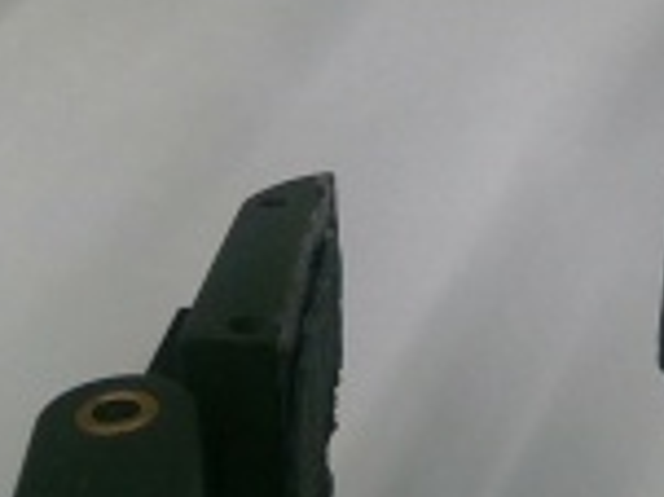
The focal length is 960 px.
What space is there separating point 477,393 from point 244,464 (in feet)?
0.325

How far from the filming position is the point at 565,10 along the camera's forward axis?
21.3cm

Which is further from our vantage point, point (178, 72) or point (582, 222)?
point (178, 72)

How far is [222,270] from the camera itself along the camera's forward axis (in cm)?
8.7

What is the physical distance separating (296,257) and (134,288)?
101 millimetres

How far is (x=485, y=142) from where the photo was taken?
19.7 centimetres

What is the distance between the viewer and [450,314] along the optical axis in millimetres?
179

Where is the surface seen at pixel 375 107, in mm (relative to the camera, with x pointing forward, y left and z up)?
(202, -10, 30)

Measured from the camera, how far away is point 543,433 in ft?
0.547

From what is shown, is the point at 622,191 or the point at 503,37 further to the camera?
the point at 503,37

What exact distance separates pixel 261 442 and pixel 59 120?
142mm

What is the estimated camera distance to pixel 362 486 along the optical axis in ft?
0.538

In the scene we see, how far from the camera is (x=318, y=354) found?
89 mm

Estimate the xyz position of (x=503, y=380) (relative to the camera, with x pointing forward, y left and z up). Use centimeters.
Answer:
(17.2, -3.1, -2.4)

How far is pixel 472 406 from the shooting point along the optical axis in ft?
0.557

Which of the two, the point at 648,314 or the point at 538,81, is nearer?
the point at 648,314

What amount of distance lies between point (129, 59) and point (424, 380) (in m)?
0.096

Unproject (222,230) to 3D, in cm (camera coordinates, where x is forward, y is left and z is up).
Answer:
(18.9, 2.1, 0.4)

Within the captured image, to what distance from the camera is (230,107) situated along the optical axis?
20.3 centimetres

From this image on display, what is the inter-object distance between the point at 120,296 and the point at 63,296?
0.035 feet
